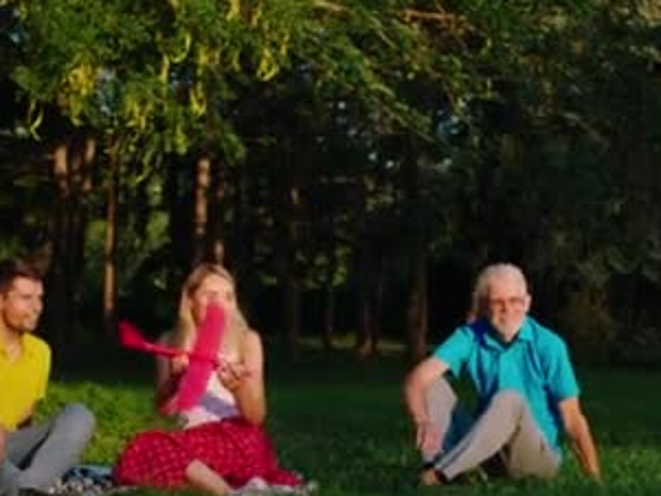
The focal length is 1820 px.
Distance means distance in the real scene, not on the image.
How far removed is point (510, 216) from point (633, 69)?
10589 millimetres

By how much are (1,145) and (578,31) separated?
22.5m

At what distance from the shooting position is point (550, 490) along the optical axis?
924cm

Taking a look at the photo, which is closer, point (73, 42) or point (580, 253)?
point (73, 42)

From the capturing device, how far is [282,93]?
29.7 meters

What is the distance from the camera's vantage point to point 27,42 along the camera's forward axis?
51.3ft

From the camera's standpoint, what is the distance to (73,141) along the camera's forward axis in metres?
39.3

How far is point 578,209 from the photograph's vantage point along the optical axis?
3085cm

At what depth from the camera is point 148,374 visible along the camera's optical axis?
3173cm

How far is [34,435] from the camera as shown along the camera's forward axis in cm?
1015

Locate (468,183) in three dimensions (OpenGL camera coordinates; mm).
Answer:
(2590, 1211, -34048)

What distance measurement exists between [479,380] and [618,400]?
48.7 ft

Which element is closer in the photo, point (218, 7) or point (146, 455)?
point (146, 455)

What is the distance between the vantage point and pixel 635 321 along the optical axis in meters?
37.4

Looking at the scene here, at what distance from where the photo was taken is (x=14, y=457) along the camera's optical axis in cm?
1003

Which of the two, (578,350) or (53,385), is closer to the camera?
(53,385)

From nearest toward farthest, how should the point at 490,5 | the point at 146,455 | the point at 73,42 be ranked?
1. the point at 146,455
2. the point at 73,42
3. the point at 490,5

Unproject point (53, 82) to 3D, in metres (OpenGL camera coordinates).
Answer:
(-2.23, 1.34, -14.71)

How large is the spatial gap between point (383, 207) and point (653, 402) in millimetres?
12934

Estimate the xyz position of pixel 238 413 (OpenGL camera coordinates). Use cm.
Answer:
(-54, -97, -1058)

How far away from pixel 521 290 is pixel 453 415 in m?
0.85

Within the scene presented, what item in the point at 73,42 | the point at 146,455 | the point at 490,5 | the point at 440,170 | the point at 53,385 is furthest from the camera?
the point at 440,170

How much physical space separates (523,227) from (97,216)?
17770 mm
